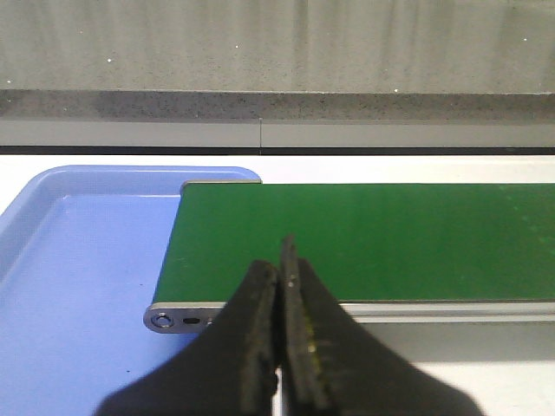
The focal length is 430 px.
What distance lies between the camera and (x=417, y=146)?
0.60 m

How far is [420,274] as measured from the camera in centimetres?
32.7

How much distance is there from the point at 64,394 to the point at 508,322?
1.092ft

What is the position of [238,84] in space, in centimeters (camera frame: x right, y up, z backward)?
(-5.2, 13.9, -56.1)

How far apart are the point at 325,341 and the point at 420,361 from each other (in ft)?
1.03

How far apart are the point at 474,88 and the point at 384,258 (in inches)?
13.18

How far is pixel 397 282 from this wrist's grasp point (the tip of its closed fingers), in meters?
0.22

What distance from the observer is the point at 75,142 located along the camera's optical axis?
1.927ft

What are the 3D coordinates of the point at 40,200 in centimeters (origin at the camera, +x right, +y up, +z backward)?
(-26.0, -1.1, -47.2)

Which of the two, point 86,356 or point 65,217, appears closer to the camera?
point 86,356

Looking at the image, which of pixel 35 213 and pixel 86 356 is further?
pixel 35 213

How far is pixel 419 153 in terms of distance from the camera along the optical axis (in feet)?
2.00

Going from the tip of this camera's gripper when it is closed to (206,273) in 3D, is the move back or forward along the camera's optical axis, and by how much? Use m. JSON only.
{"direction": "forward", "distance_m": 0.207}

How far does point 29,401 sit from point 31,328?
66 millimetres

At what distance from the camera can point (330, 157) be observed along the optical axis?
0.60 m

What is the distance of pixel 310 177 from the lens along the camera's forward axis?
553 mm

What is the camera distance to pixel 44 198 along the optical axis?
47.9 centimetres

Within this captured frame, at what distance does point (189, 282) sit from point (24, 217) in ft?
0.78

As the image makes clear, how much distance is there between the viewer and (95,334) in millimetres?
352

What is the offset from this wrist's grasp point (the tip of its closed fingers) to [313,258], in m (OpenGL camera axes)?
(0.028, -0.021, -0.222)

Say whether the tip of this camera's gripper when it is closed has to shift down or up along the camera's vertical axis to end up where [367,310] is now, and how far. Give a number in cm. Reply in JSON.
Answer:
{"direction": "down", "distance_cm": 5.2}

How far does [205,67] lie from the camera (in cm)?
60.6

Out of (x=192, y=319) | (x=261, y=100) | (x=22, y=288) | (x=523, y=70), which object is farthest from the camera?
(x=523, y=70)

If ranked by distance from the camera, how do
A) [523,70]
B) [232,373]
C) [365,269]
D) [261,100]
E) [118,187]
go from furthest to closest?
[523,70] > [261,100] > [118,187] > [365,269] > [232,373]

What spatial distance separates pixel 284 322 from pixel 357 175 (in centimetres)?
47.9

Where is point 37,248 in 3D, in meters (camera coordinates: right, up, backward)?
(-0.240, -0.057, -0.431)

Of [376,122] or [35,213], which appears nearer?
[35,213]
